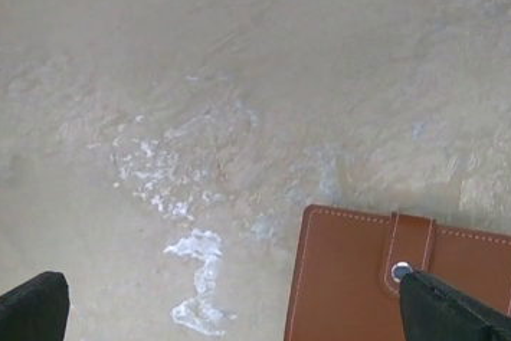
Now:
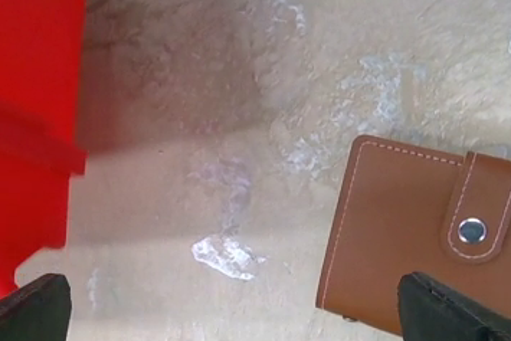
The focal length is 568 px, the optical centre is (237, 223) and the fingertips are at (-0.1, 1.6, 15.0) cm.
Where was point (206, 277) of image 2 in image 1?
[185, 337]
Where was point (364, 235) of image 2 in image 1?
[319, 284]
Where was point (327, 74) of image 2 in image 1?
[278, 160]
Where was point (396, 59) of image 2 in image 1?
[331, 147]
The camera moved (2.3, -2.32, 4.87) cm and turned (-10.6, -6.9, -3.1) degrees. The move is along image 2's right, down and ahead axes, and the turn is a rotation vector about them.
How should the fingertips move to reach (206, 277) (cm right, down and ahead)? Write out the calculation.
In image 1: (185, 337)
Lens distortion: small
Without the rotation = (185, 337) rotated by (10.6, 6.9, 3.1) degrees = (251, 229)
Disparity in y = 229 - 277 = -48 px
Pixels from centre = 229 - 223 = 6 px
Depth = (focal length × move down - pixels from centre × move ahead) / disparity = (568 × (-2.32) - 6 × 4.87) / (-48) = (-1317.76 - 29.22) / (-48) = -1346.98 / (-48) = 28.1 cm
Right of the camera = (x - centre x) × depth / focal length = (206 - 237) × 28.1 / 568 = -1.5 cm
Down from the camera = (y - centre y) × depth / focal length = (277 - 223) × 28.1 / 568 = 2.7 cm
Offset = (right, down, depth) - fingertips = (-1.5, 2.7, 28.1) - (-0.1, 1.6, 15.0) = (-1.4, 1.1, 13.1) cm
Between the fingers? no
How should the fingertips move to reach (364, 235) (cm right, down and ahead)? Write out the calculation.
In image 1: (319, 284)
Lens distortion: small
Without the rotation = (319, 284) rotated by (10.6, 6.9, 3.1) degrees = (390, 185)
Disparity in y = 185 - 235 = -50 px
Pixels from centre = 185 - 223 = -38 px
Depth = (focal length × move down - pixels from centre × move ahead) / disparity = (568 × (-2.32) - (-38) × 4.87) / (-50) = (-1317.76 - (-185.06)) / (-50) = -1132.7 / (-50) = 22.7 cm
Right of the camera = (x - centre x) × depth / focal length = (364 - 237) × 22.7 / 568 = 5.1 cm
Down from the camera = (y - centre y) × depth / focal length = (235 - 223) × 22.7 / 568 = 0.5 cm
Offset = (right, down, depth) - fingertips = (5.1, 0.5, 22.7) - (-0.1, 1.6, 15.0) = (5.2, -1.1, 7.7) cm
Between the fingers? no
